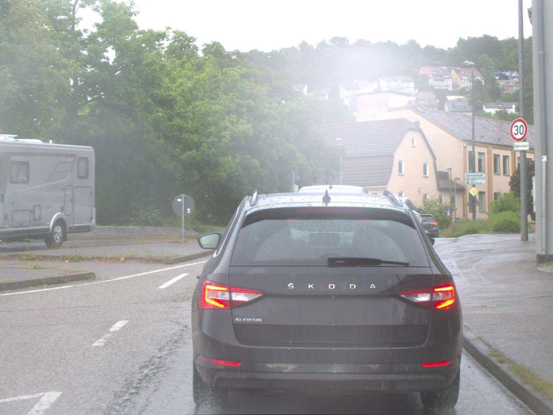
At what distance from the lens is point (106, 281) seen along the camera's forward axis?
18160 millimetres

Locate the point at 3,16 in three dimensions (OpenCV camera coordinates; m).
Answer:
(-7.47, -5.21, 32.42)

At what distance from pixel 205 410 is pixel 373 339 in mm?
1052

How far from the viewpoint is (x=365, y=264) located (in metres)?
6.77

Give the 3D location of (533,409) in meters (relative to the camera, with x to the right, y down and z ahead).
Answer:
(1.79, 1.40, 8.24)

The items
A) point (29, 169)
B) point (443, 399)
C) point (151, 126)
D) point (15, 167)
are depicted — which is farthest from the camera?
point (151, 126)

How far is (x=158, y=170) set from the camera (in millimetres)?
43821

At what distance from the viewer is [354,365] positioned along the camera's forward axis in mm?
6719

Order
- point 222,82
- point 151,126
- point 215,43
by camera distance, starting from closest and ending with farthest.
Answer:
point 151,126 < point 222,82 < point 215,43

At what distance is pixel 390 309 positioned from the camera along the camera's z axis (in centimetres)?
673

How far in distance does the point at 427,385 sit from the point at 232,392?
1.12m

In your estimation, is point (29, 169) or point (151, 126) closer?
point (29, 169)

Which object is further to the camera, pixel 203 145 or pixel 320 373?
pixel 203 145

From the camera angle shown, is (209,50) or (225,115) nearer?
(225,115)

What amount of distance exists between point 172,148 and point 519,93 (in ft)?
61.0

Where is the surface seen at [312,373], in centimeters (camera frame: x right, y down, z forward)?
(20, 94, 676)

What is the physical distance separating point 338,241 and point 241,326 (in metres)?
0.74

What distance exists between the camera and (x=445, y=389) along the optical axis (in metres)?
6.79

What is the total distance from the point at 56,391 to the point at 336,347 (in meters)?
2.92

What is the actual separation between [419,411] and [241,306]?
118cm

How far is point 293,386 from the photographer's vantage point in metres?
6.72

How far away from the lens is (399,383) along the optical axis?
6.67 meters

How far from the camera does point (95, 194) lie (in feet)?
102
